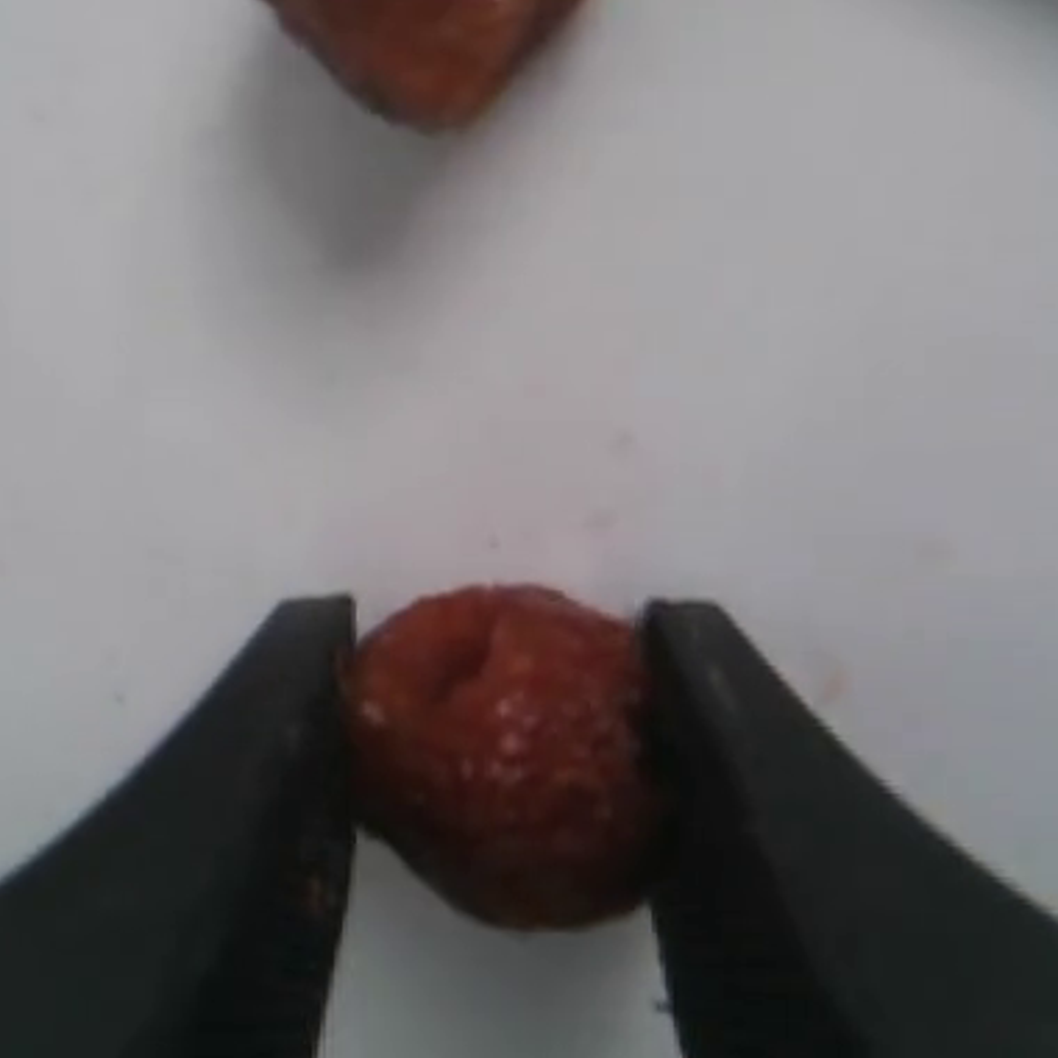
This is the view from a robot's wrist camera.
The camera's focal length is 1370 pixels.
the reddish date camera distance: 4in
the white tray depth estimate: 4in
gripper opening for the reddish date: 1in
